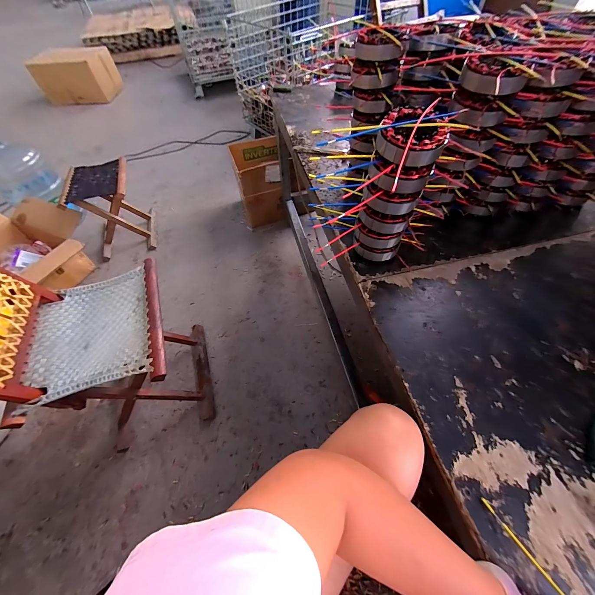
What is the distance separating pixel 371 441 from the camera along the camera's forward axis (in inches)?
12.46

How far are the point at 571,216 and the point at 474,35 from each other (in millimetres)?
397

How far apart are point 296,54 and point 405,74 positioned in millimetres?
1137

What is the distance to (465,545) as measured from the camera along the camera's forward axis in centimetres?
34.2

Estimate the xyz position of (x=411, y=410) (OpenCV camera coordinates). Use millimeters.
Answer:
(164, 162, 390)

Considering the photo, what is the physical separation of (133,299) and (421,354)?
70.8cm

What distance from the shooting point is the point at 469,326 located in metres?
0.447

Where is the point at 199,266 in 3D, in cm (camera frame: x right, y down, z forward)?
(-46.4, -14.5, 128.2)

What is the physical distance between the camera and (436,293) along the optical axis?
19.13 inches

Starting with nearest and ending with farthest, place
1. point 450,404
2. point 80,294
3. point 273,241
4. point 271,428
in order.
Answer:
point 450,404 → point 80,294 → point 271,428 → point 273,241

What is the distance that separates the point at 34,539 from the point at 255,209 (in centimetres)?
133.9

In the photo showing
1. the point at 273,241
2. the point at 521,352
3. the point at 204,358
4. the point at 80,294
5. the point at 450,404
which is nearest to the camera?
the point at 450,404

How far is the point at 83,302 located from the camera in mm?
725

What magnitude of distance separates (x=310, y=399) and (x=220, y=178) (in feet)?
4.769

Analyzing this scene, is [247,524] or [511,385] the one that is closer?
[247,524]

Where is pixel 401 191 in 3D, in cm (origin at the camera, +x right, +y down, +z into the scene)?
(15.1, -15.5, 39.4)

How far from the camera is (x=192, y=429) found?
0.902 metres

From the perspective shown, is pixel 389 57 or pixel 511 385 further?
pixel 389 57

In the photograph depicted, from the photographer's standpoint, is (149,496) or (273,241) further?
(273,241)

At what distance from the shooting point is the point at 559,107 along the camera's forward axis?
0.412 m

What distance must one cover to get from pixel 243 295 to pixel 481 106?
3.213 ft

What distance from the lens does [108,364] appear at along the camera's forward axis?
62.0 centimetres

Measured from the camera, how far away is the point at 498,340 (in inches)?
17.17
